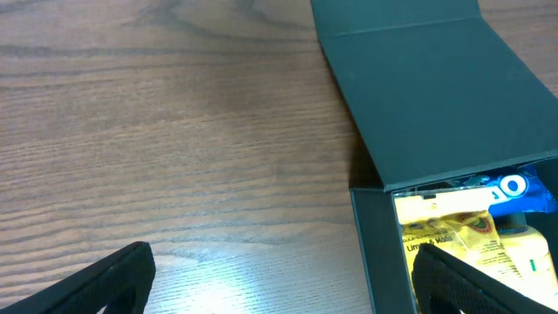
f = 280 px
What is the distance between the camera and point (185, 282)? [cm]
Around 27.2 centimetres.
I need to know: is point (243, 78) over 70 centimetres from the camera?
No.
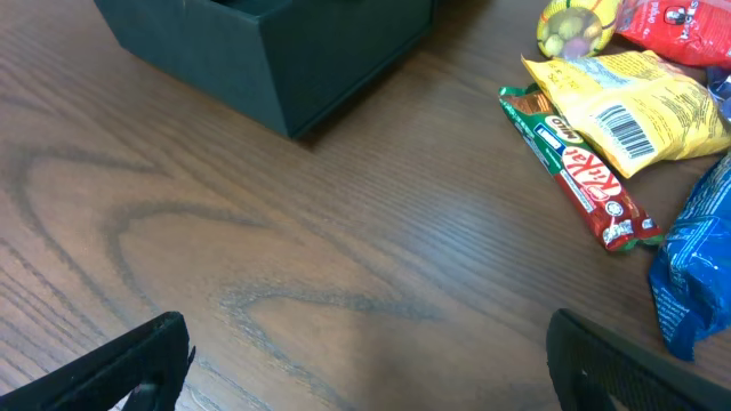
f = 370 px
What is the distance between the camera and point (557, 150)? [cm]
Around 23.6 centimetres.
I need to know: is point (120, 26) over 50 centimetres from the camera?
No.
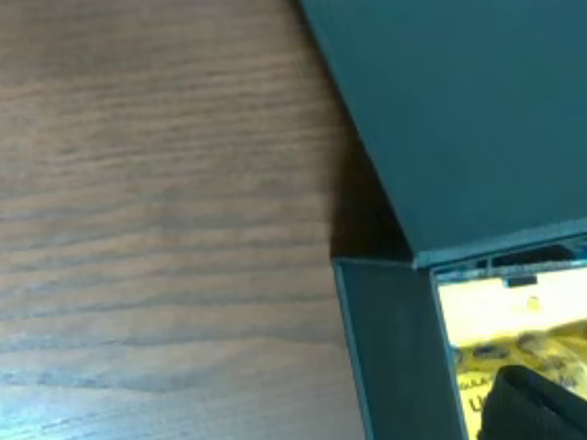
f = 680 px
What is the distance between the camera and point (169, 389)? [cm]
Around 28.8 centimetres.
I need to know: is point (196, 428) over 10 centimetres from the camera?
Yes.
